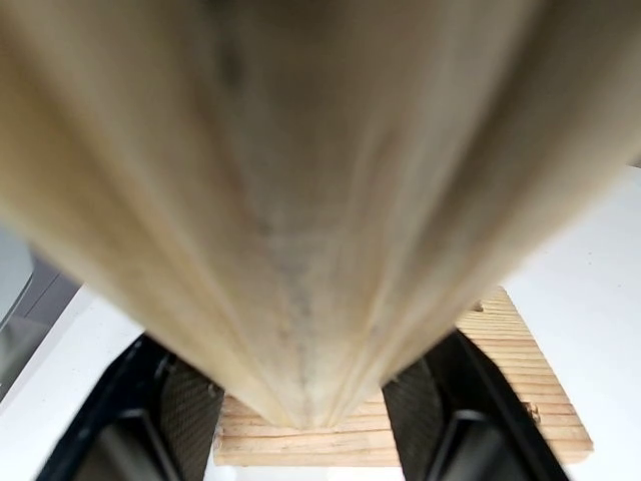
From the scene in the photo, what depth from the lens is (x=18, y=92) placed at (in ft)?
0.204

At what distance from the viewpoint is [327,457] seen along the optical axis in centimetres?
9.9

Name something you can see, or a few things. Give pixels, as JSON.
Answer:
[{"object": "wide wooden leg", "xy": [299, 199]}]

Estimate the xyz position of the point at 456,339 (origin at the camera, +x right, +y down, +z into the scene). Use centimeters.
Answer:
(2.8, 1.6, 6.1)

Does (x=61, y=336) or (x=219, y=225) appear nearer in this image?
(x=219, y=225)

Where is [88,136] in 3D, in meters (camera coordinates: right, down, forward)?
(-0.045, -0.024, 0.061)

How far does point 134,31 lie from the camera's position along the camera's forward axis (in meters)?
0.054

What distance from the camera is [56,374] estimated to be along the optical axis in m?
0.195

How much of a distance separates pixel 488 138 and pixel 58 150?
86mm

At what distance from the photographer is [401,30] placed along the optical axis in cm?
4.8

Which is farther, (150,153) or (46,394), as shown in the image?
(46,394)

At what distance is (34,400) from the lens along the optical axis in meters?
0.183

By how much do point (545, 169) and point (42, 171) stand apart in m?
0.107

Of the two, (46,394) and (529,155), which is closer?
(529,155)

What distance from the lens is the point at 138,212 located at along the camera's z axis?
0.204 ft

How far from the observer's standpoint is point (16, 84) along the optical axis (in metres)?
0.062

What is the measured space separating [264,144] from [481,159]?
0.040 meters

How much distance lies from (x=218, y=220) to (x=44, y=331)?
9.41 inches
